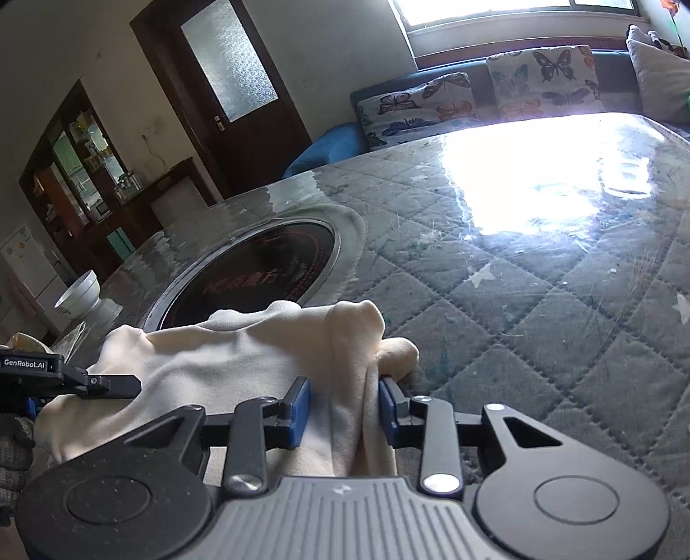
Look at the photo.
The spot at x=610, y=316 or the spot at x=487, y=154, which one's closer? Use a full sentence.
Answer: The spot at x=487, y=154 and the spot at x=610, y=316 differ in depth, and the closer of them is the spot at x=610, y=316.
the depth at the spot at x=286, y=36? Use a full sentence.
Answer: The spot at x=286, y=36 has a depth from the camera of 159.0cm.
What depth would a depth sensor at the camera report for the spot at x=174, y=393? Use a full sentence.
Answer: The photo places the spot at x=174, y=393 at a depth of 17.9cm.
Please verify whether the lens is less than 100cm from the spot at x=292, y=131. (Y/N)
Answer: N
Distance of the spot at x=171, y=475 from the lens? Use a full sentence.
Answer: From the viewpoint of this photo, the spot at x=171, y=475 is 5.0cm away.
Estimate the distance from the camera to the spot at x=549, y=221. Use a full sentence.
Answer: Relative to the camera, the spot at x=549, y=221 sits at a depth of 22.7cm.
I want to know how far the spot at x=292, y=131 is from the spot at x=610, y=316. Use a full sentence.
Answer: From the spot at x=292, y=131 to the spot at x=610, y=316 it is 235.2cm.
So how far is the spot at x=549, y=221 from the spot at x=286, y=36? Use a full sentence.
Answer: The distance of the spot at x=549, y=221 from the spot at x=286, y=36 is about 203.1cm.
